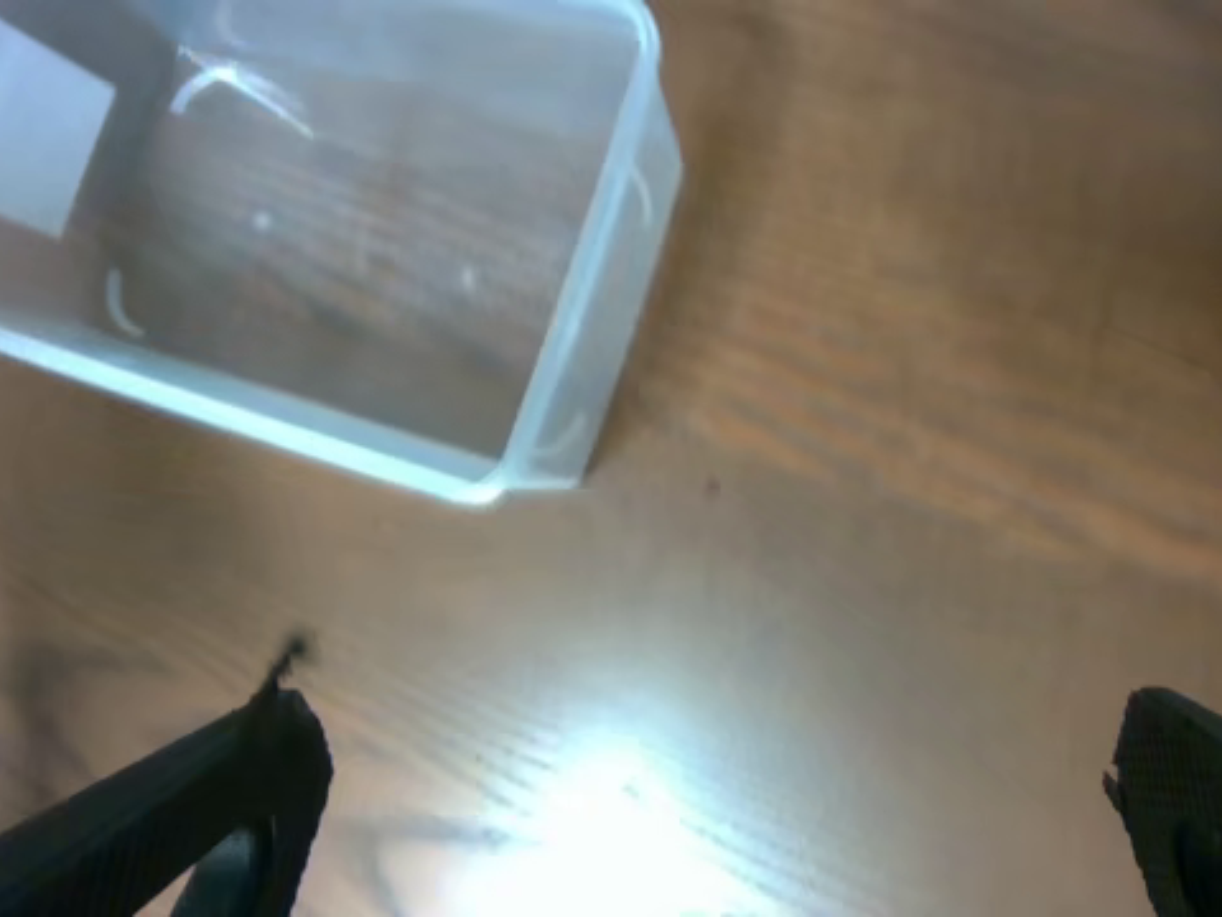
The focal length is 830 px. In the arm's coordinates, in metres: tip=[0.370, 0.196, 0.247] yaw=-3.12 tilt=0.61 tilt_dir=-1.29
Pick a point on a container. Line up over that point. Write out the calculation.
Container: pixel (288, 212)
Going straight down, the gripper lands at: (824, 633)
Error right in the picture ≈ -0.265 m
Error up in the picture ≈ 0.204 m
Picture right, in the arm's axes = (cos(yaw), sin(yaw)) = (cos(-3.12), sin(-3.12)) = (-1.000, -0.022)
Picture up, in the arm's axes = (-sin(yaw), cos(yaw)) = (0.022, -1.000)
Move = error right × picture right + error up × picture up = -0.265 × (-1.000, -0.022) + 0.204 × (0.022, -1.000) = (0.269, -0.198) m
Target = tip + move = (0.370, 0.196) + (0.269, -0.198) = (0.639, -0.002) m
Length of the move = √(0.269² + (-0.198)²) = 0.334 m
Lined up to begin with (within 0.02 m)? 0.334 ≥ 0.02, so no
